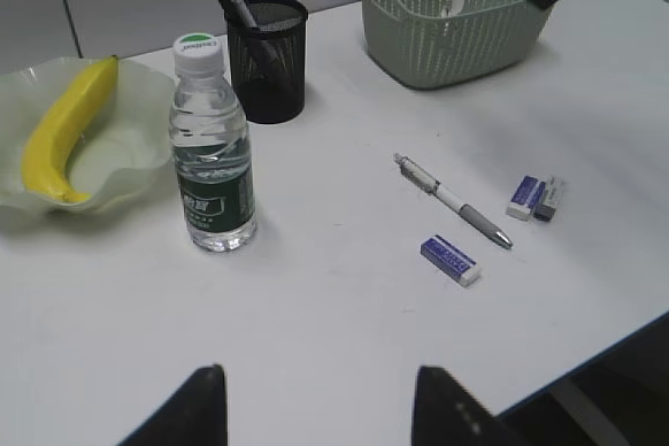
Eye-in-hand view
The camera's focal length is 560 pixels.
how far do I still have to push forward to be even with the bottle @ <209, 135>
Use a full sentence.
Along the gripper's pointing direction, the bottle @ <209, 135> lies ahead of the fingertips by 0.30 m.
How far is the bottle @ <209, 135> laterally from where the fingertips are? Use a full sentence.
The side offset from the fingertips to the bottle @ <209, 135> works out to 0.07 m to the left.
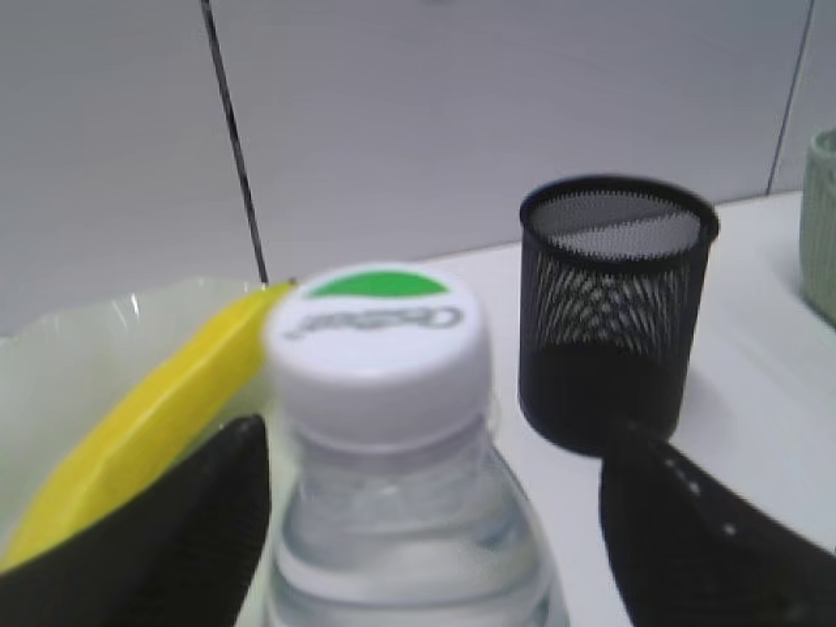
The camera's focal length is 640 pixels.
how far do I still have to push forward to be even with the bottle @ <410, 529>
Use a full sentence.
Along the gripper's pointing direction, the bottle @ <410, 529> lies ahead of the fingertips by 0.11 m.
